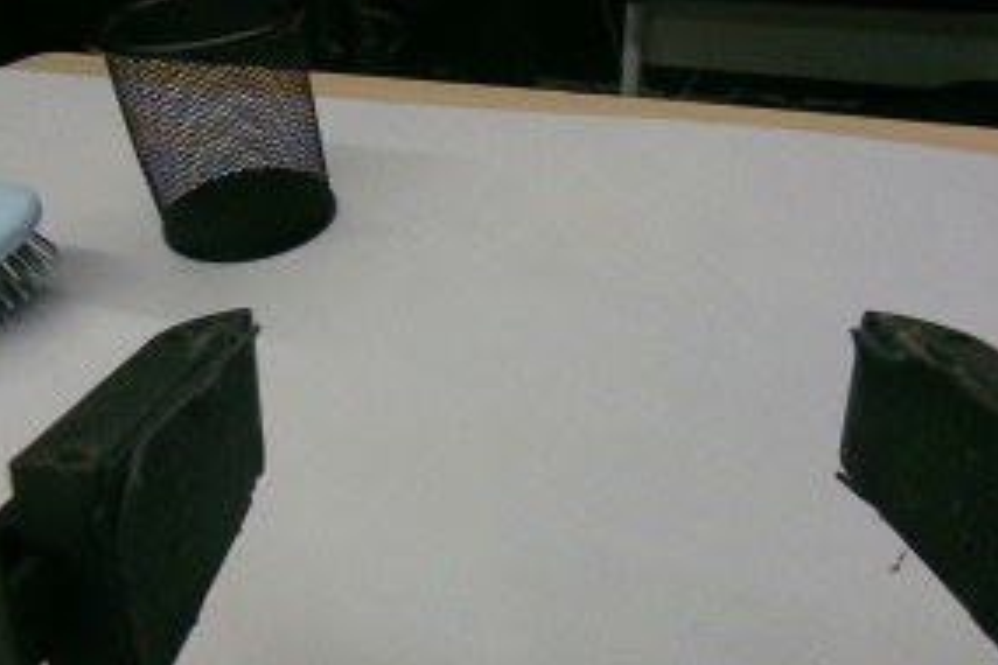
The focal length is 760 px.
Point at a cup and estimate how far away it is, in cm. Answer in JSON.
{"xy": [201, 47], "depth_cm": 28.4}
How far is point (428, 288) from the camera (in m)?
0.319
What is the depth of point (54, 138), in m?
0.470
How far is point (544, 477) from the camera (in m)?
0.234
